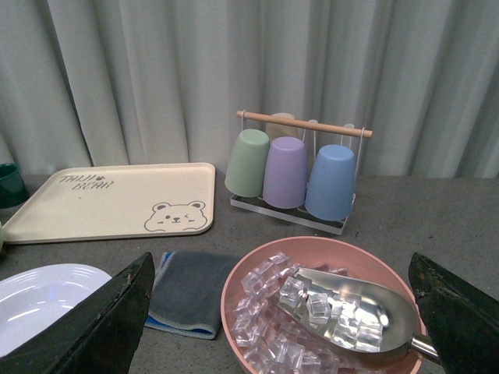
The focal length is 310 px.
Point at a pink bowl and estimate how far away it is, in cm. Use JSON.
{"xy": [309, 251], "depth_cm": 39.9}
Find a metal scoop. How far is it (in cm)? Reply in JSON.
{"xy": [398, 315], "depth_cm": 29.6}
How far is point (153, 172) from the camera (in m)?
0.758
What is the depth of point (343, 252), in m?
0.388
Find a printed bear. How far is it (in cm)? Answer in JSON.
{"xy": [168, 218], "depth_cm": 60.2}
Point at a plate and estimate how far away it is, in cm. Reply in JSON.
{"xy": [37, 296], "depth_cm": 42.1}
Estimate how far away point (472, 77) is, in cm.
62.9
